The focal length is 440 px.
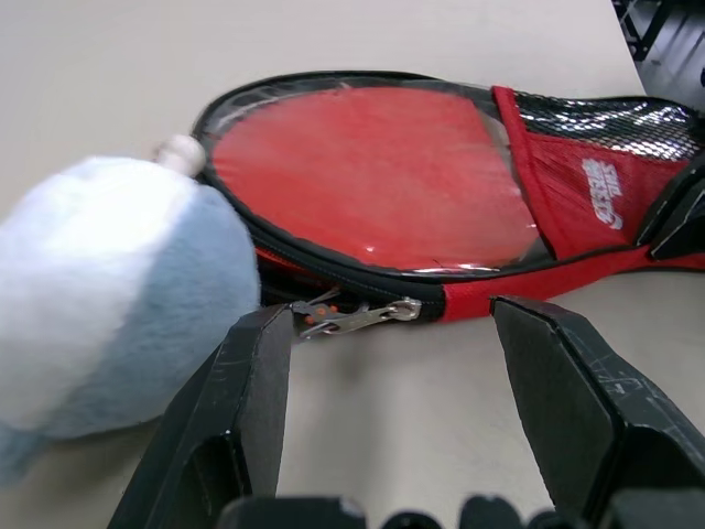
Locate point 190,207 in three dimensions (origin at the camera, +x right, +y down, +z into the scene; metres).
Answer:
(-0.041, -0.015, 0.109)

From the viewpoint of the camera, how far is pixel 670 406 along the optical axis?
6.2cm

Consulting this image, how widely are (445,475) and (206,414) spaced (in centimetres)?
9.7

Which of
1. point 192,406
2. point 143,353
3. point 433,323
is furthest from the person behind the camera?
point 433,323

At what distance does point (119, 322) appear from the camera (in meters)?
0.09

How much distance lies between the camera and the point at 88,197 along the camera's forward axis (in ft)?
0.33

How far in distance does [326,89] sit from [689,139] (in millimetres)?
198

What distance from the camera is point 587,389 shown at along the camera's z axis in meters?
0.07

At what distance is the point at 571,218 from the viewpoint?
18.9cm

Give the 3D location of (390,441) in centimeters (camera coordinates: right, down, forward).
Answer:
(1.2, 5.6, 13.9)

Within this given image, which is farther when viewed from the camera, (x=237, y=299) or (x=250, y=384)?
(x=237, y=299)

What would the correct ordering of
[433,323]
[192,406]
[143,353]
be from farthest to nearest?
1. [433,323]
2. [143,353]
3. [192,406]

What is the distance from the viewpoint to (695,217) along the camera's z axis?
7.10 inches

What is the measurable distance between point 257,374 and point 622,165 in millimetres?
218

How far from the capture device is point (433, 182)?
19.1 cm

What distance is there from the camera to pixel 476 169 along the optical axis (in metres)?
0.20

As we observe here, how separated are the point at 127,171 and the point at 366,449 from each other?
106mm

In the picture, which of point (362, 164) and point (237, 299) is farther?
point (362, 164)

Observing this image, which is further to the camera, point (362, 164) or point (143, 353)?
point (362, 164)

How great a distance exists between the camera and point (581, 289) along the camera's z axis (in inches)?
7.51

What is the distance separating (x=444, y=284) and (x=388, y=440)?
5.5 centimetres

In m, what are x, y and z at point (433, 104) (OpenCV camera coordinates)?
(0.043, -0.087, 0.232)

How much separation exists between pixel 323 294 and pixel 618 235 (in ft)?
0.44
